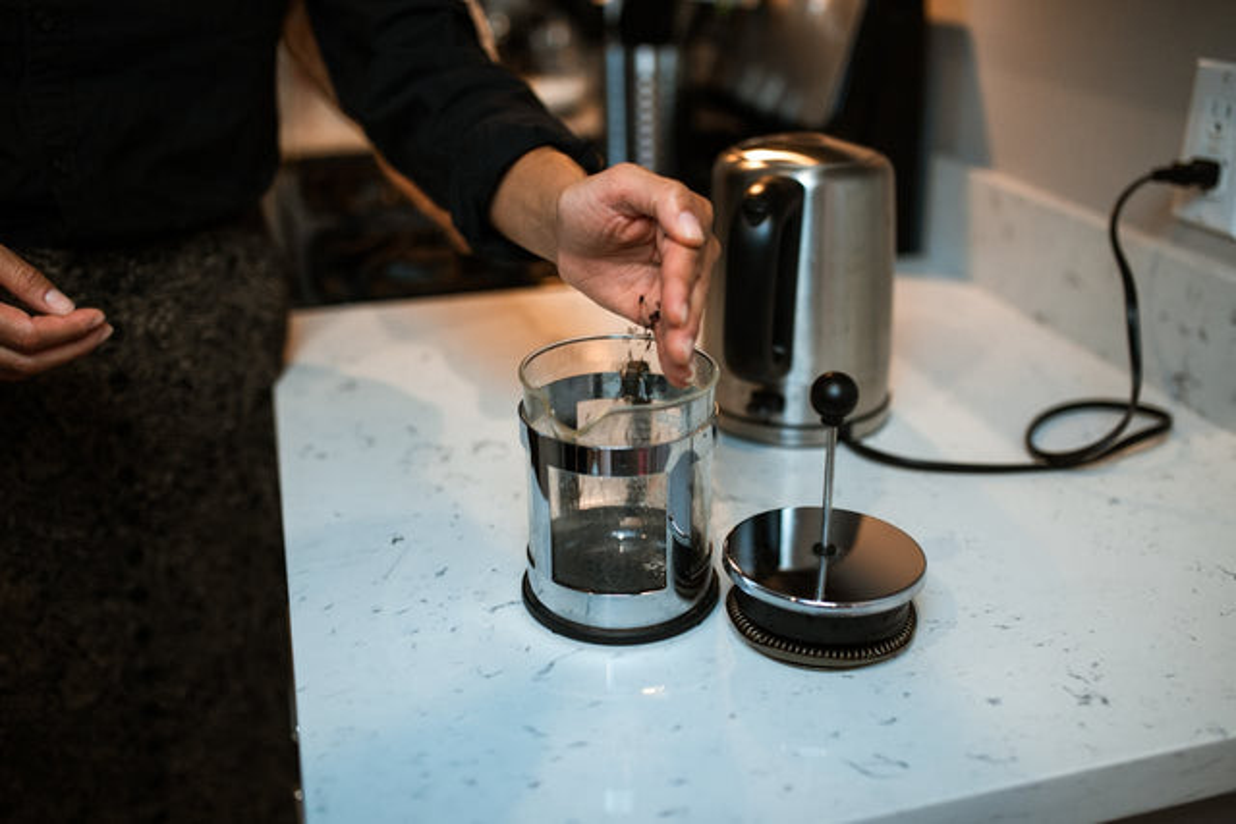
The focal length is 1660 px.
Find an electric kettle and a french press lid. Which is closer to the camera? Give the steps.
Electric kettle: pixel (798, 282), depth ≈ 111.7 cm
French press lid: pixel (823, 570), depth ≈ 94.1 cm
Comparison: 94.1 < 111.7
Closer: french press lid
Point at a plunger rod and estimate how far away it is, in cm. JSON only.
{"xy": [831, 415], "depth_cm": 93.5}
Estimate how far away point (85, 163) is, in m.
1.13
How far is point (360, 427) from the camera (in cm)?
121.0
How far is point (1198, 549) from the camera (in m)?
1.04
